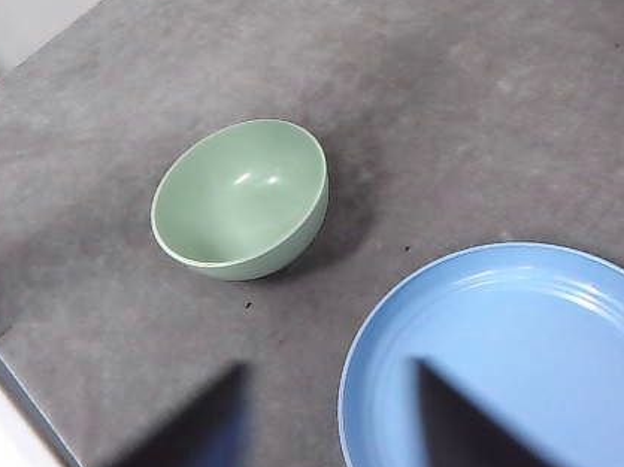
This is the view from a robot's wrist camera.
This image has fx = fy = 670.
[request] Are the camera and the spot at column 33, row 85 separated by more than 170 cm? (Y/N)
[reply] N.
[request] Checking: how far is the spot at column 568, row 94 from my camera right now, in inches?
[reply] 20.3 in.
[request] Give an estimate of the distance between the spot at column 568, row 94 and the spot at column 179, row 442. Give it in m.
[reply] 0.495 m.
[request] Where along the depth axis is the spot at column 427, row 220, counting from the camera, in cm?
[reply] 48.8 cm.
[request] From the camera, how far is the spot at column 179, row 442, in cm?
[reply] 9.2 cm.
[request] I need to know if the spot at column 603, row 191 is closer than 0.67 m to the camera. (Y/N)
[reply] Y.
